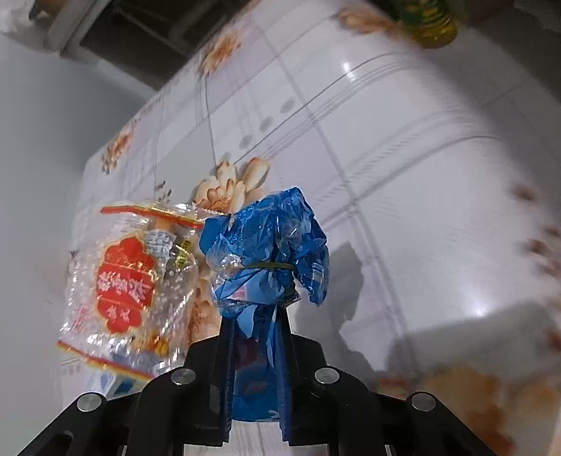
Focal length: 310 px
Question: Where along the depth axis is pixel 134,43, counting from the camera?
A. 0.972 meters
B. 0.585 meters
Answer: A

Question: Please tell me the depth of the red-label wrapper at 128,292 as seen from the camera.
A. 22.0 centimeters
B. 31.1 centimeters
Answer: A

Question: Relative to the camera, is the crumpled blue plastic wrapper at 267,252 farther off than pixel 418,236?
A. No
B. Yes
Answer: A

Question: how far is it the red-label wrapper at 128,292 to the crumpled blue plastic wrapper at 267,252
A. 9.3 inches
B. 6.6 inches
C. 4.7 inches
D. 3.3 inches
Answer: B

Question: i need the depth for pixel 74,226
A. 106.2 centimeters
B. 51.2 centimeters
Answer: B

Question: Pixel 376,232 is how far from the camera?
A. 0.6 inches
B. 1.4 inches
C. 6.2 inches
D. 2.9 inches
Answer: C

